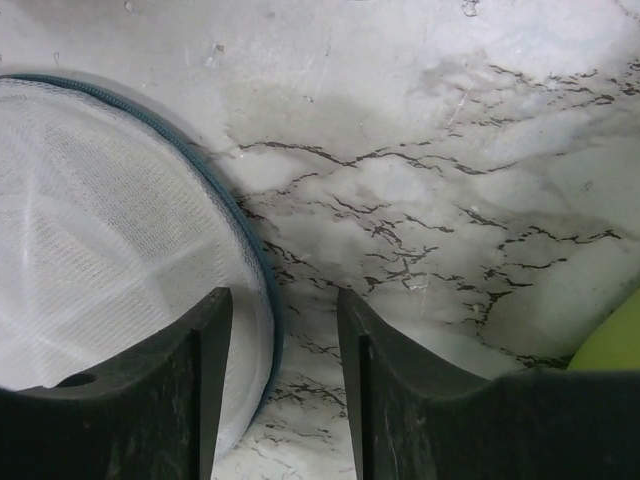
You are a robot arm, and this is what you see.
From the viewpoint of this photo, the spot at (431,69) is 5 in away.
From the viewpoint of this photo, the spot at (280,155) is 5 in away.
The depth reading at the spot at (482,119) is 5 in.
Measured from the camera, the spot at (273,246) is 6 in away.
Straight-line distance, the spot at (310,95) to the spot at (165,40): 2 in.
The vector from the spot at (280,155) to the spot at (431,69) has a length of 2 in.
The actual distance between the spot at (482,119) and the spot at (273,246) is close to 3 in.
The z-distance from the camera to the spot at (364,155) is 5 in.
